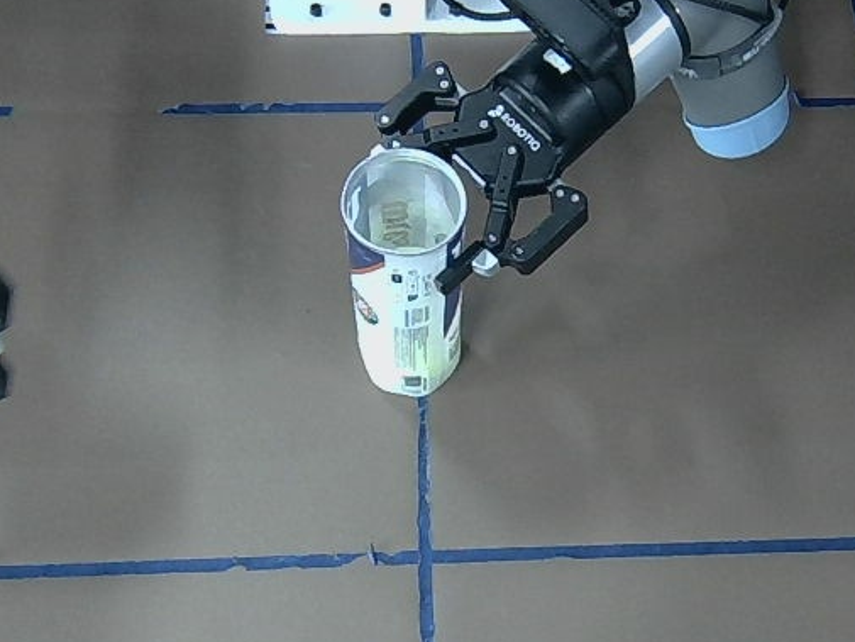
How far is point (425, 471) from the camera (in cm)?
85.9
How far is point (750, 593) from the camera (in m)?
0.837
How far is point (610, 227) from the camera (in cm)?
95.9
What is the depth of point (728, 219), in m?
0.964
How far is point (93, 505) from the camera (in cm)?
84.1
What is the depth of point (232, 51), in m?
1.014
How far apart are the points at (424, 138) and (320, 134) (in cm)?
26.4
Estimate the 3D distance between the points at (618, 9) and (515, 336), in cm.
27.3
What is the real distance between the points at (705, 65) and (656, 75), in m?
0.065
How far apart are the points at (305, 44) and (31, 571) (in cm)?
50.2
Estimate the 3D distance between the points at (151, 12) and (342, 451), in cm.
45.2
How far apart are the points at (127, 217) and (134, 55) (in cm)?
17.1
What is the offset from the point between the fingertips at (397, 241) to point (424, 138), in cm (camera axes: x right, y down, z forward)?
1.7, -6.5, -0.1
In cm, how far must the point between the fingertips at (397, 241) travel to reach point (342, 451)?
19.2
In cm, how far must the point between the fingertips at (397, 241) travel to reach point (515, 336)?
19.3
